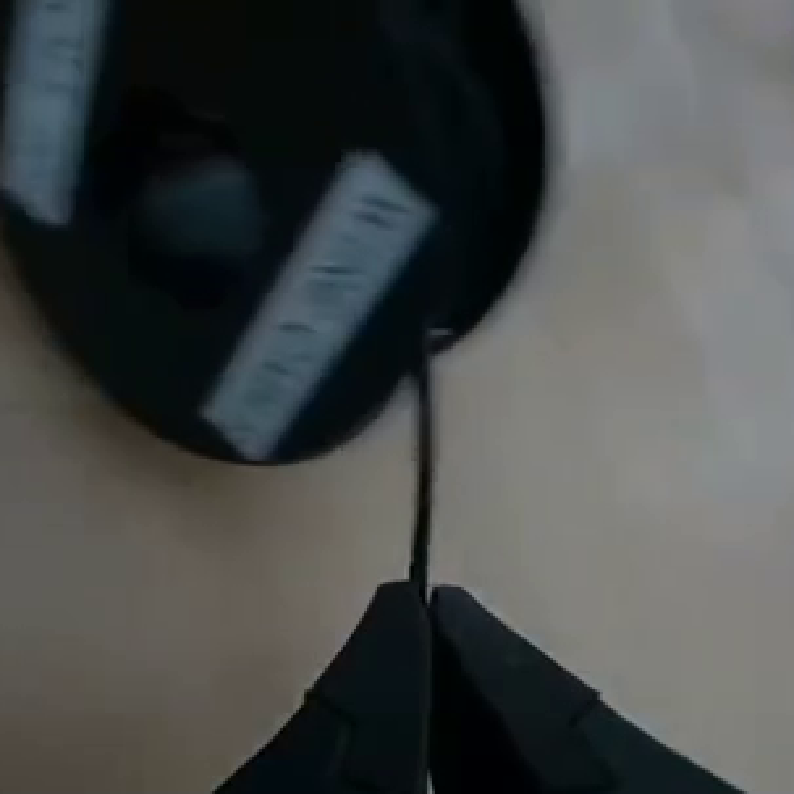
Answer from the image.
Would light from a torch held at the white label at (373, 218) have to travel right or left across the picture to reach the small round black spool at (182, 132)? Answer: Left.
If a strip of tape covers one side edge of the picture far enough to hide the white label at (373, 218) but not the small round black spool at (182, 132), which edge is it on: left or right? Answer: Right.
